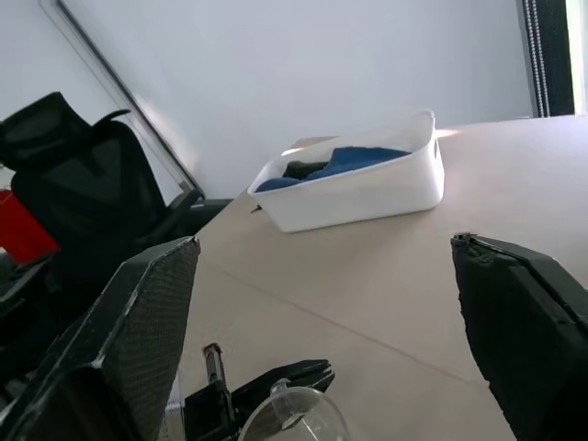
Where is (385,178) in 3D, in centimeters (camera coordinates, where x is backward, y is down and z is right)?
(-42.2, -5.0, 11.1)

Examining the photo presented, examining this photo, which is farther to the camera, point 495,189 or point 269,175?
point 269,175

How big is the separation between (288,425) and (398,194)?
29.1 centimetres

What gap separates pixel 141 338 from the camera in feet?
0.210

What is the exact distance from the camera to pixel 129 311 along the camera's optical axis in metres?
0.061

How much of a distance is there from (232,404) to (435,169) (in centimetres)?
31.5

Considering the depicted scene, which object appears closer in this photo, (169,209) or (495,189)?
(495,189)

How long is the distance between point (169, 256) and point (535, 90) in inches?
28.19

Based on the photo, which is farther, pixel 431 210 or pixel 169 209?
pixel 169 209

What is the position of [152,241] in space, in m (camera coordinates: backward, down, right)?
(-0.959, 0.051, -0.356)

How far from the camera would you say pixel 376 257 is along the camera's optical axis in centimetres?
41.5

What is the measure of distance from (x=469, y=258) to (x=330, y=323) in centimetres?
30.2

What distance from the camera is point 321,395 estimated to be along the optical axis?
0.738ft

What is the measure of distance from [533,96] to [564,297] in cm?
69.7

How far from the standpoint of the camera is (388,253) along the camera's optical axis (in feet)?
1.351

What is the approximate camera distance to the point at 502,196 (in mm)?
388

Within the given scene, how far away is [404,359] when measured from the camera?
301mm

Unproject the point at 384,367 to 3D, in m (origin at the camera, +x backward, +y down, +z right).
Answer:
(-0.305, 0.122, 0.080)

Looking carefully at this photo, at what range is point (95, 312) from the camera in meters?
0.062

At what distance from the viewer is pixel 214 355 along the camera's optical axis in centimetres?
29.5

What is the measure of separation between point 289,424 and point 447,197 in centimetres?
31.7

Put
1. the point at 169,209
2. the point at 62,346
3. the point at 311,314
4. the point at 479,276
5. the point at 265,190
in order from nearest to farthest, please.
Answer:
the point at 62,346 → the point at 479,276 → the point at 311,314 → the point at 265,190 → the point at 169,209

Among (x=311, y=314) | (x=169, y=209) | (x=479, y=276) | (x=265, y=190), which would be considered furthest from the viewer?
(x=169, y=209)
